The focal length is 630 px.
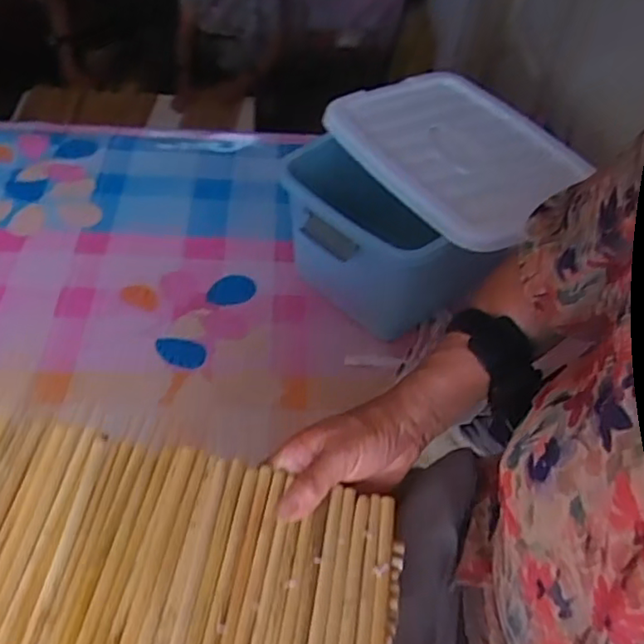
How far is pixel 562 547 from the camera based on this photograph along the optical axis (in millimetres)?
304

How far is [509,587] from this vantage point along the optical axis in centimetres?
34.3

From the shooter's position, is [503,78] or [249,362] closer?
[249,362]

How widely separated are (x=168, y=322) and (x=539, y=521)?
0.789m

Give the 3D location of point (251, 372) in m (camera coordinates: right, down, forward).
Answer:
(-0.106, 0.076, 0.951)

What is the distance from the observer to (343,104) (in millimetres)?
961

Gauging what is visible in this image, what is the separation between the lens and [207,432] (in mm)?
886

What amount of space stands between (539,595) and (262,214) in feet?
3.214

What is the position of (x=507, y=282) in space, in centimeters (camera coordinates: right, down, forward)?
(12.8, -2.7, 43.4)

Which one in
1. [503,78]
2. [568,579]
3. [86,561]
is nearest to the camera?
[568,579]

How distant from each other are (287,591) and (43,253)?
0.881 m

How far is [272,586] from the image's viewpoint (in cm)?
37.3

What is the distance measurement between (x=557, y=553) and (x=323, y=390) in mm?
644

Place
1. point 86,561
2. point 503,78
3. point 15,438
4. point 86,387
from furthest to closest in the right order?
1. point 503,78
2. point 86,387
3. point 15,438
4. point 86,561

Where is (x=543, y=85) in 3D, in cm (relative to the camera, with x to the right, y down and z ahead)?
(42.1, -44.9, 120.0)

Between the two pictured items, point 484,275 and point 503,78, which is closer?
point 484,275

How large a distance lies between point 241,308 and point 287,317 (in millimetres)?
78

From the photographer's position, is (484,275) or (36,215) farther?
(36,215)

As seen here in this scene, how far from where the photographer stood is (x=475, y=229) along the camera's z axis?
0.837 metres

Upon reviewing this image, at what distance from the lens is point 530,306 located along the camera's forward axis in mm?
424

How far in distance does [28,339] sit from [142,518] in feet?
2.272

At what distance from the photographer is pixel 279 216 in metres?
1.197

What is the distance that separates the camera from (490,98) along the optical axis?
1000 millimetres
